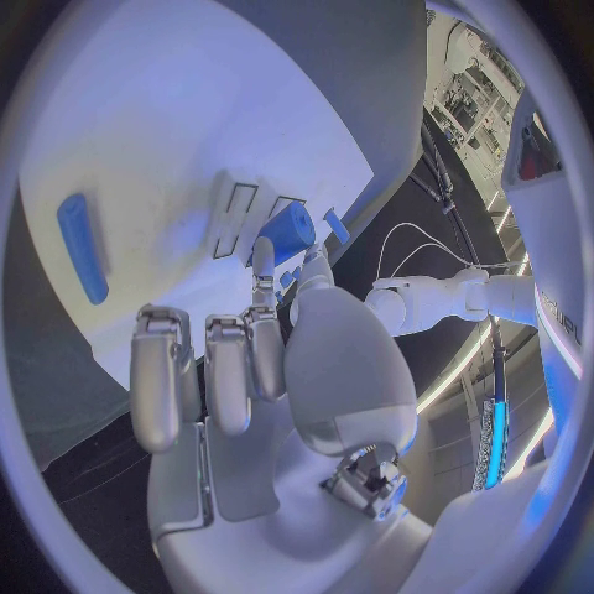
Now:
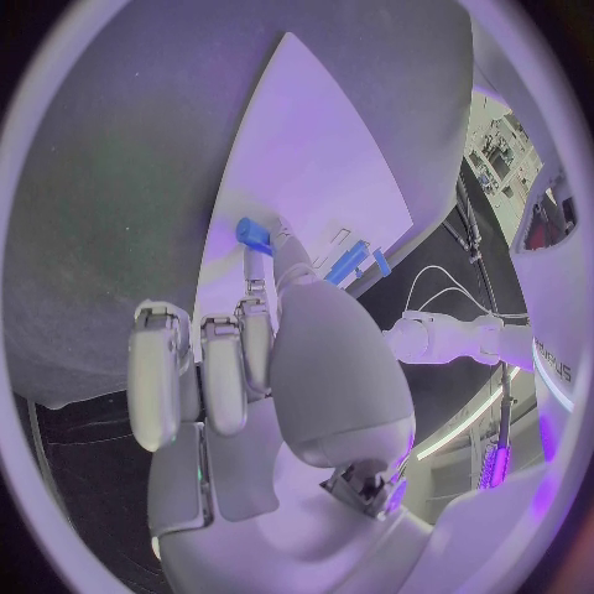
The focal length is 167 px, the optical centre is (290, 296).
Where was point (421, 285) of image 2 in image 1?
[392, 245]
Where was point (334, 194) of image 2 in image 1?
[201, 140]
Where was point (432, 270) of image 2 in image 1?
[403, 227]
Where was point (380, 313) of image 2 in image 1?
[352, 284]
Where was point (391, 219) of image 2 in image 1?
[339, 169]
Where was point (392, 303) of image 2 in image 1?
[364, 271]
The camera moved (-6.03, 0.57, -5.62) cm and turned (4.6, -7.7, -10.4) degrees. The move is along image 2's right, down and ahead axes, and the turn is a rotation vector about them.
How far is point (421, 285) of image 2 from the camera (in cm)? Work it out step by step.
Same point in image 1: (392, 245)
Lens distortion: too large to triangulate
Depth ≈ 62.9 cm
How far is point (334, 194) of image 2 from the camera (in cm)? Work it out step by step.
Same point in image 1: (201, 140)
Lens distortion: too large to triangulate
Depth ≈ 12.7 cm
